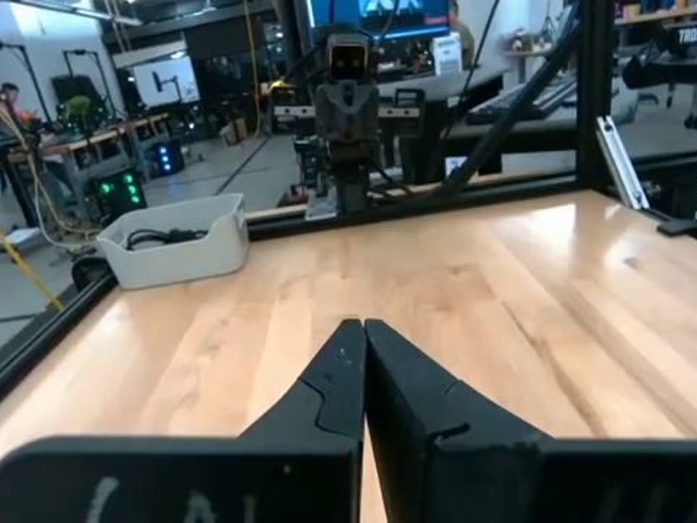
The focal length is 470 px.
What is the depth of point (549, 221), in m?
0.618
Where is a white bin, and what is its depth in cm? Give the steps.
Pixel: (206, 256)
Edge pixels: (106, 256), (246, 229)
Span in pixels = sqrt((246 - 106)^2 + (256 - 229)^2) = 143 px
Physical span: about 19.1 cm
Depth = focal length * physical span / span in pixels = 470 * 19.1 / 143 = 62.8 cm
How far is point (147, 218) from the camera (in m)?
0.727
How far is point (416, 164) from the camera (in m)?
1.074
